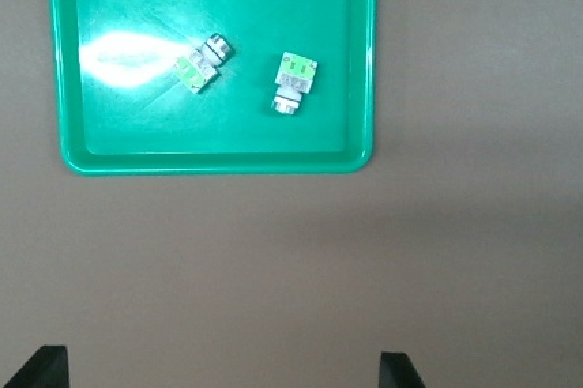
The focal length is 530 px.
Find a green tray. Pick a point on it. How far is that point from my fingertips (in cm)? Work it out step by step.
Where the fingertips would meet: pixel (224, 382), depth ≈ 16.4 cm
Green tray: pixel (132, 123), depth ≈ 59.0 cm
Ahead = object depth - fingertip depth = 59.0 - 16.4 = 42.6 cm
Right of the fingertips ≈ -12.9 cm
Down from the fingertips ≈ -12.9 cm
Total distance = √(ahead² + right² + down²) = √(42.6² + (-12.9)² + (-12.9)²) = 46.3 cm
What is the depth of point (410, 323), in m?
0.632
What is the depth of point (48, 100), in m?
0.583
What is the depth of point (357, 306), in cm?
62.8
